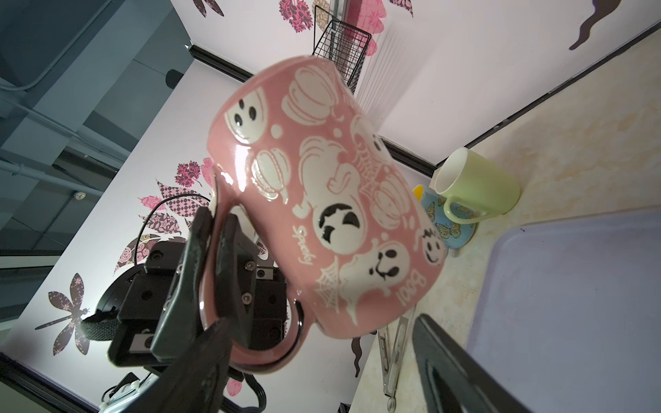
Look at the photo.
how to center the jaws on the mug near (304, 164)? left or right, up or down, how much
Translate 0.3 inches to the left and 2.3 inches up.
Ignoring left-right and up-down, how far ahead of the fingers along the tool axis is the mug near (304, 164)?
1.0 inches.
